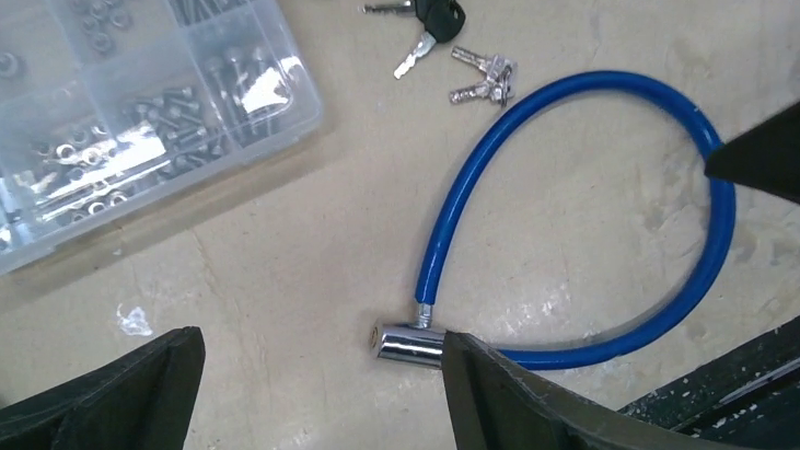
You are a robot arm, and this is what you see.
<question>From the wrist camera view, how far is the key at <443, 21> from the fingertips?
A) 0.22 metres B) 0.05 metres C) 0.03 metres D) 0.11 metres</question>
<answer>A) 0.22 metres</answer>
